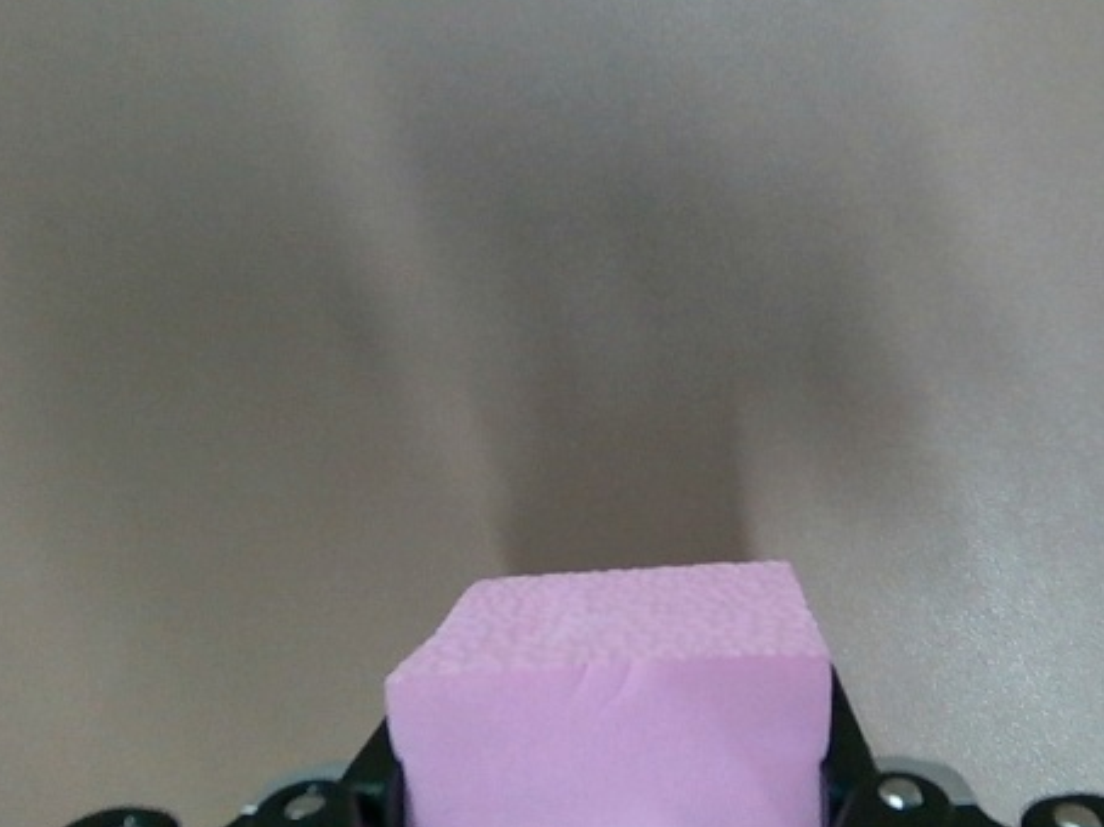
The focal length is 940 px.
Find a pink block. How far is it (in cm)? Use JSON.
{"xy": [606, 730], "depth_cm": 12.0}
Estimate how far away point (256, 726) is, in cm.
26.6
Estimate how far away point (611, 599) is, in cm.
15.5
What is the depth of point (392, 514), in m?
0.26
